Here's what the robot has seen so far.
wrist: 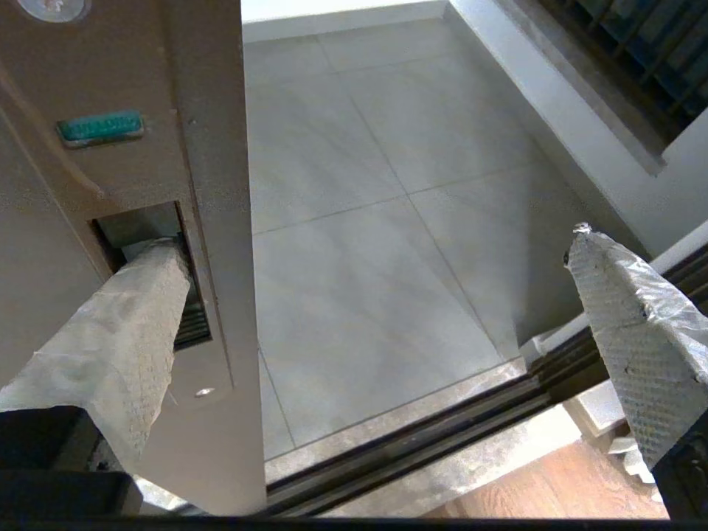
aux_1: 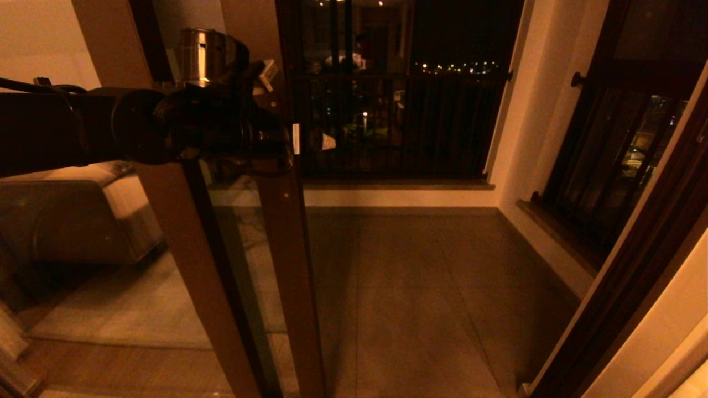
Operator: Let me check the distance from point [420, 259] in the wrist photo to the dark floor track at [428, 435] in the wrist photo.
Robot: 0.53 m
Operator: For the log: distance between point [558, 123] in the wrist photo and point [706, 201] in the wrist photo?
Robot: 0.62 m
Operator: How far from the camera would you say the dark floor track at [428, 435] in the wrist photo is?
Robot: 1.24 m
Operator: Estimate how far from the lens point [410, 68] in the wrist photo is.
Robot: 1.90 m
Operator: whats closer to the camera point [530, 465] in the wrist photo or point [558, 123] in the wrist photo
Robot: Point [530, 465] in the wrist photo
